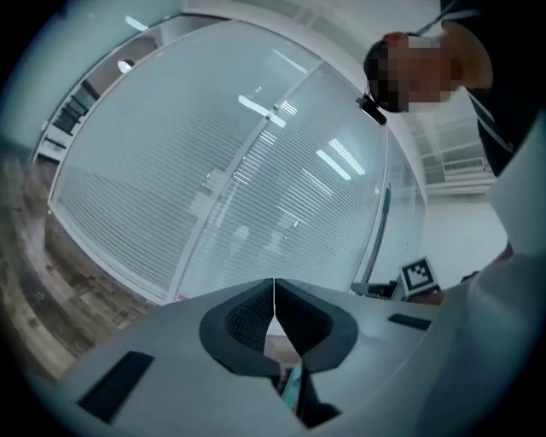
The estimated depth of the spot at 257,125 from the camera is 56.8 centimetres.
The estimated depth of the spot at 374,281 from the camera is 93.8 centimetres.
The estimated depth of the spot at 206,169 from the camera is 50.3 centimetres.
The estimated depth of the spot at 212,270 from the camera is 53.1 centimetres.
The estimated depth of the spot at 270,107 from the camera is 58.5 centimetres.
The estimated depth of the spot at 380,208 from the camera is 91.5 centimetres.
